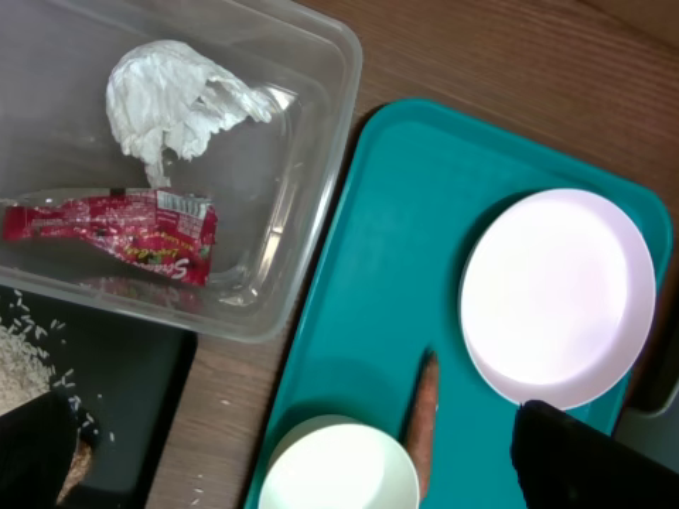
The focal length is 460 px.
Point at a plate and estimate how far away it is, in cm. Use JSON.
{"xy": [559, 280], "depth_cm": 40.0}
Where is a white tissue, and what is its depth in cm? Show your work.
Position in the image: (176, 99)
Endpoints: (116, 140), (225, 69)
Apparent span = √((225 − 116)² + (140 − 69)²) = 130 px
True span ≈ 8.4 cm
Distance from the camera = focal length × true span / apparent span = 460 × 8.4 / 130 = 29.7 cm
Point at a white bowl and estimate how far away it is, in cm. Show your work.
Position in the image: (340, 465)
Endpoints: (270, 462), (410, 462)
Apparent span = 410 − 270 = 140 px
True span ≈ 10.7 cm
Distance from the camera = focal length × true span / apparent span = 460 × 10.7 / 140 = 35.2 cm
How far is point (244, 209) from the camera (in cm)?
34.8
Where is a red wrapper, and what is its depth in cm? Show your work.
Position in the image: (147, 225)
Endpoints: (6, 203), (212, 244)
Apparent span = √((212 − 6)² + (244 − 203)²) = 210 px
True span ≈ 12.9 cm
Distance from the camera = focal length × true span / apparent span = 460 × 12.9 / 210 = 28.3 cm
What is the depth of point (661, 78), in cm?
41.0
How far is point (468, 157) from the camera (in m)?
0.379
